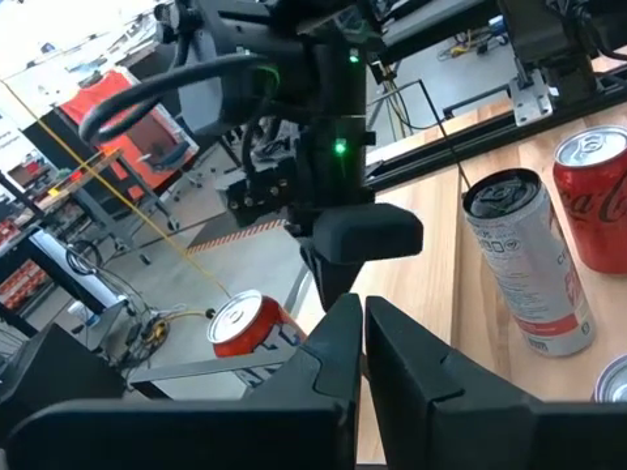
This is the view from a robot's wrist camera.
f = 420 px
Question: What's farther from the viewpoint: the red cola can near 609,197 or point 465,323?
Answer: Ranking the red cola can near 609,197 and point 465,323 by depth, the farther comes out as point 465,323.

Question: Would you say the slim white can near 524,261 is behind point 222,297, depth-wise, from the camera's view?
Answer: Nope.

Question: Is point 179,42 out past 190 mm from the camera?
Answer: Yep.

Question: What is the distance between the red cola can near 609,197 and the slim white can near 524,261, measured point to point?
Answer: The distance separating the red cola can near 609,197 and the slim white can near 524,261 is roughly 100 mm.

Question: Compute the depth of point 241,277 in camera coordinates.
Answer: The distance from the camera to point 241,277 comes out to 2904 mm.

Question: Tell me how far into the scene point 257,205 sits, measured from the camera.
Answer: The z-distance from the camera to point 257,205 is 287 mm.

Question: Give me the range from the camera to point 13,290.
Answer: The z-distance from the camera to point 13,290 is 4055 mm.

Question: Tell me how far into the scene point 494,229 sits, measured from the camera.
Answer: From where the picture was taken, point 494,229 is about 285 mm away.

